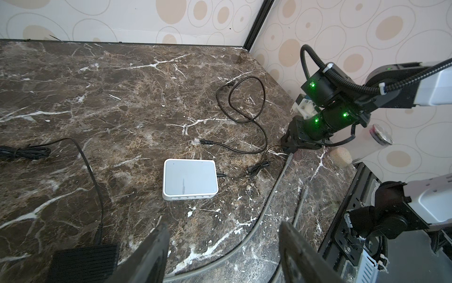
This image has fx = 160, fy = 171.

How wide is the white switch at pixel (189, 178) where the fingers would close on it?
71mm
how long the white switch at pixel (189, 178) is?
103mm
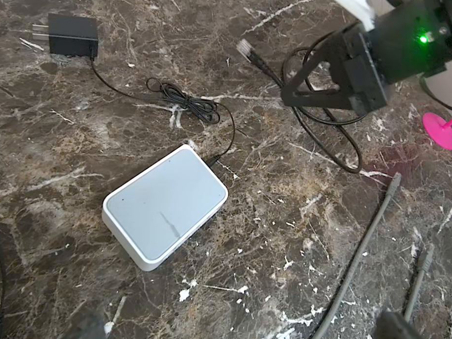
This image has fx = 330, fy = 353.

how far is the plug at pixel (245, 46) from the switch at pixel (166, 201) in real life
281mm
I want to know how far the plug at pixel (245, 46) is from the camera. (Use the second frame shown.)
498mm
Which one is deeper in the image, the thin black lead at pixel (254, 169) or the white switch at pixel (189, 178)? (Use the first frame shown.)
the thin black lead
